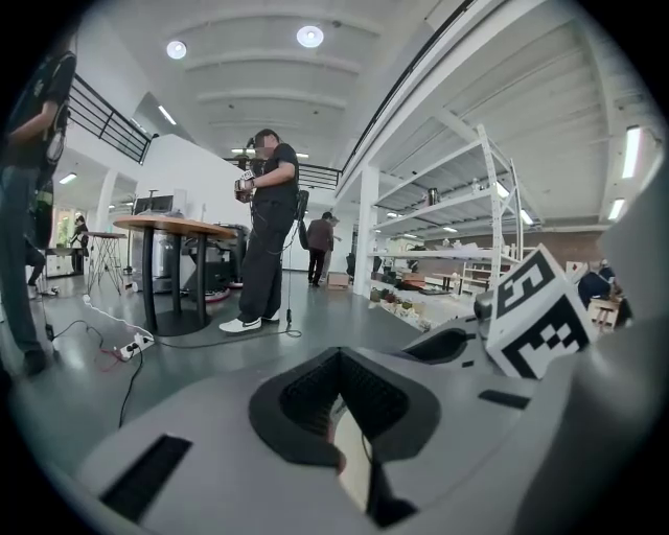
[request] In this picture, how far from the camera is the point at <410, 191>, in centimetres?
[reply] 180.0 cm
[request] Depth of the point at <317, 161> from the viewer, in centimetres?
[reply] 670.4 cm
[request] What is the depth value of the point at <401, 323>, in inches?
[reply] 58.2 in
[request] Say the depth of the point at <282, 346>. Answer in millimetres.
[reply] 940 mm
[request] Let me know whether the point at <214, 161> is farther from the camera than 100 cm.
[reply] Yep
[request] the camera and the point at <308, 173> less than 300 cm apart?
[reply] Nope
